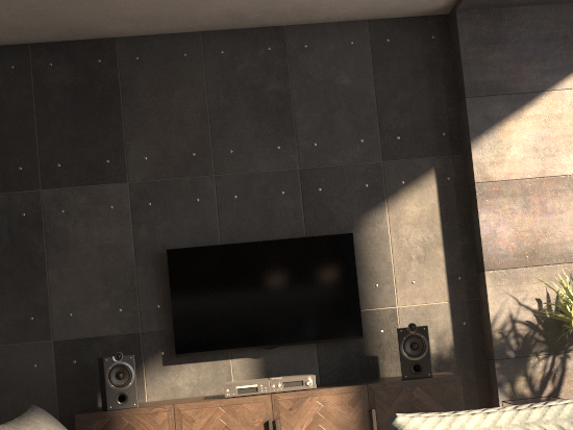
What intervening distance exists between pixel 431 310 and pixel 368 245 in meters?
0.63

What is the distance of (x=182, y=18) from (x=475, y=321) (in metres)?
2.85

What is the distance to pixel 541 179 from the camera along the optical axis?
246 inches

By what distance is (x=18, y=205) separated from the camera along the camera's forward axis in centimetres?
626

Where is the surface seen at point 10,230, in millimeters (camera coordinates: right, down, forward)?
(-1849, 108, 6239)

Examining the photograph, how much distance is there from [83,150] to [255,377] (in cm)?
194

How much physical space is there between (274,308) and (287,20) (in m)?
1.99

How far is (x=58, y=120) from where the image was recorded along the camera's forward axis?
6.35m

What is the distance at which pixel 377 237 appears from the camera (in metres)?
6.35

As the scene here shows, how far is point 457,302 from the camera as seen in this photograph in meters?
6.32

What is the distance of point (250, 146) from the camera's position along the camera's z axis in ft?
21.0

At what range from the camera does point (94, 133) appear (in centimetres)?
635

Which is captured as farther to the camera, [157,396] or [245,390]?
[157,396]

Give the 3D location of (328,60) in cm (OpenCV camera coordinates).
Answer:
(30, -108, 649)

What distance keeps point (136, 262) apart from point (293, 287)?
1071 millimetres

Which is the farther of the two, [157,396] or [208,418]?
[157,396]

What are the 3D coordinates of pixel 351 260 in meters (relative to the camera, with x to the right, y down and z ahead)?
(0.44, 0.31, 6.24)

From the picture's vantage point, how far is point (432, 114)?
648 centimetres

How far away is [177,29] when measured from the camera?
6404 millimetres

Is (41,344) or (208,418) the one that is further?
(41,344)

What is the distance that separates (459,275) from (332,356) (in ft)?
3.44
